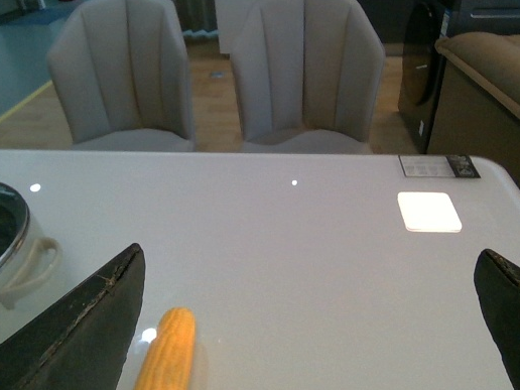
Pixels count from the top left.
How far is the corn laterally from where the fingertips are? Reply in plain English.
Taken left-right from the claw, the corn is located 11.2 cm left.
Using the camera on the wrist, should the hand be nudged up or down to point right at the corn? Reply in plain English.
In the camera picture, the jaws need to travel toward the corn by going down.
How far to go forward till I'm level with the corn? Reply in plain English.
Along where the gripper points, the separation between its tips and the corn is 16.0 cm.
